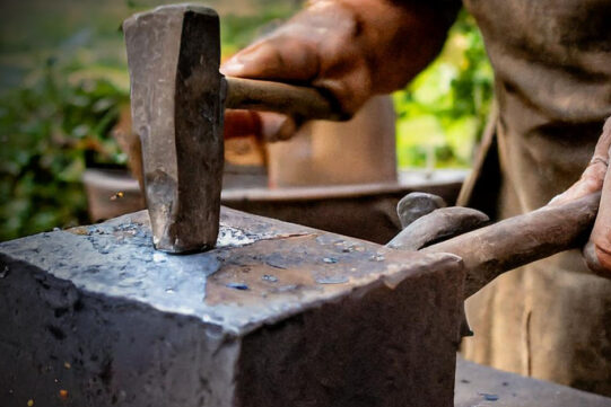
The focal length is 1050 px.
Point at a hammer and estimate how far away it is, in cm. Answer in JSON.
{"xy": [193, 117], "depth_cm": 59.9}
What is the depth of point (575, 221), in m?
0.73
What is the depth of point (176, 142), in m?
0.59
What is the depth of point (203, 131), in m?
0.61
